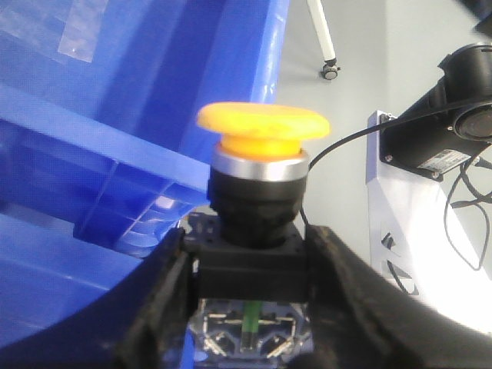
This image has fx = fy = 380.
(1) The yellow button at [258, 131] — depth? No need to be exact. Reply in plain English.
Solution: Roughly 10 cm from the viewpoint.
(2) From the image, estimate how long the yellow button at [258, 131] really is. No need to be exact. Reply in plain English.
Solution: Somewhere around 3 cm.
